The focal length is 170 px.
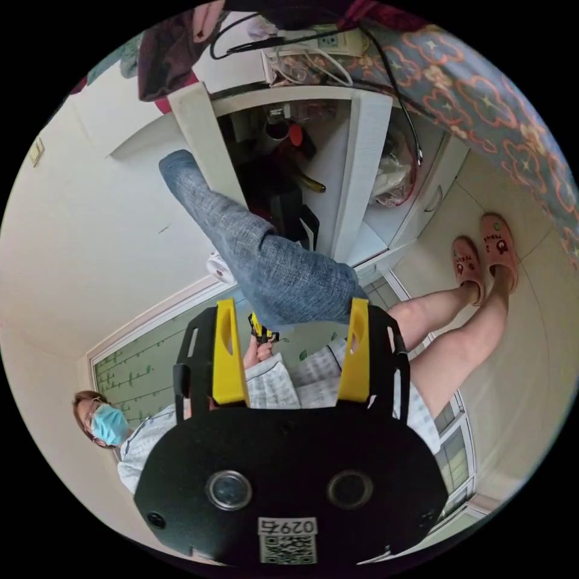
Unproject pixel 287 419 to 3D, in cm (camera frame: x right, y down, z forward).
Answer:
(-0.1, 4.1, 4.6)

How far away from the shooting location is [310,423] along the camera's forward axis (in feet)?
0.147

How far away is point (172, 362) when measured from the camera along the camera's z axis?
4.160 ft

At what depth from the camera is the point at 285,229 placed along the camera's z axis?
0.786 meters

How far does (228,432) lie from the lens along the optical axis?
0.041m

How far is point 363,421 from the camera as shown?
4.4cm

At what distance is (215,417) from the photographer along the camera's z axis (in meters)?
0.045

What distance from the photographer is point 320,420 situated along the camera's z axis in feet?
0.149

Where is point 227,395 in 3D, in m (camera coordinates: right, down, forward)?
(-0.025, 0.042, 0.060)

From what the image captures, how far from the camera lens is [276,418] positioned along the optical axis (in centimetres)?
4.6

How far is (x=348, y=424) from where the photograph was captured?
0.043 m
